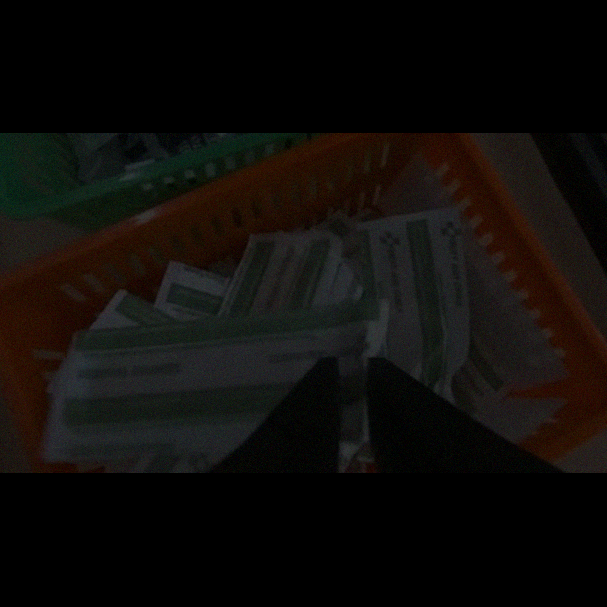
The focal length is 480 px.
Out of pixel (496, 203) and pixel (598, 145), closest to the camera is pixel (496, 203).
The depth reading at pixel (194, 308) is 0.142 metres.
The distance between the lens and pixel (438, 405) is 0.079 metres.
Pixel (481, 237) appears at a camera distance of 0.154 metres.
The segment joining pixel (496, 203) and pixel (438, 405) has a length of 0.089 metres.
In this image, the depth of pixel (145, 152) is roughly 0.184 metres.
